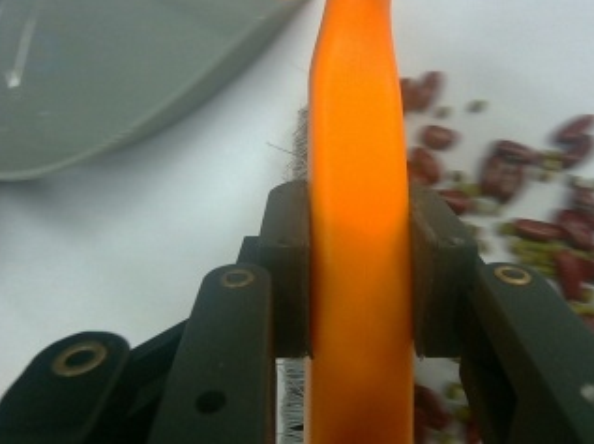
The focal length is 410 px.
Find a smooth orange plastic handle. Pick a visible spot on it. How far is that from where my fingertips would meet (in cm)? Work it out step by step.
Where the fingertips would meet: pixel (351, 250), depth ≈ 11.2 cm
Smooth orange plastic handle: pixel (360, 392), depth ≈ 7.7 cm
Forward = object depth - fingertip depth = 7.7 - 11.2 = -3.5 cm
Right of the fingertips ≈ -0.1 cm
Down from the fingertips ≈ 2.5 cm
Straight-line distance = √(forward² + right² + down²) = √((-3.5)² + (-0.1)² + 2.5²) = 4.3 cm
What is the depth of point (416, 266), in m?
0.080
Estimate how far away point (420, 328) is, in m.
0.080
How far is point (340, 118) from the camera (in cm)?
7.7
